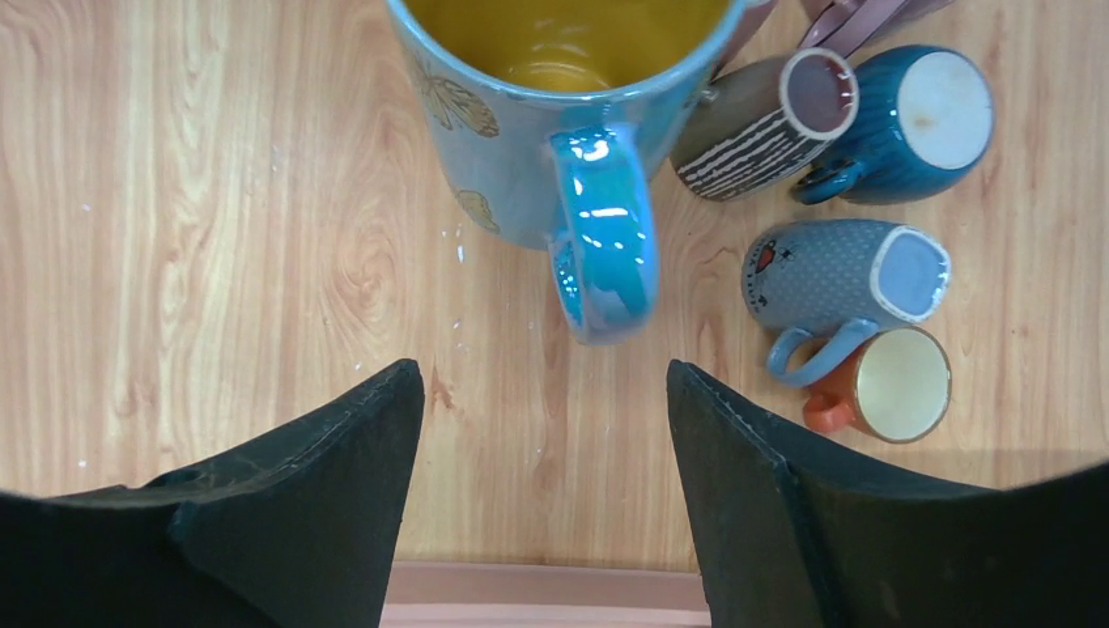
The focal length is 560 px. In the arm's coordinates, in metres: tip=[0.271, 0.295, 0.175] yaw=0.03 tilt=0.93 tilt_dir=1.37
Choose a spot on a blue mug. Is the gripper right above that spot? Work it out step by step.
Blue mug: pixel (552, 156)
Going straight down, the gripper lands at: (456, 351)
Gap right in the picture: about 0.000 m
Gap up in the picture: about 0.052 m
Picture right, in the arm's axes = (cos(yaw), sin(yaw)) = (cos(0.03), sin(0.03)) = (1.000, 0.030)
Picture up, in the arm's axes = (-sin(yaw), cos(yaw)) = (-0.030, 1.000)
Move = gap right * picture right + gap up * picture up = 0.000 * (1.000, 0.030) + 0.052 * (-0.030, 1.000) = (-0.002, 0.052) m
New position = tip + move = (0.271, 0.295) + (-0.002, 0.052) = (0.269, 0.347) m
Length of the move = sqrt((-0.002)^2 + 0.052^2) = 0.052 m
Lined up (within 0.02 m)? 0.052 >= 0.02, so no
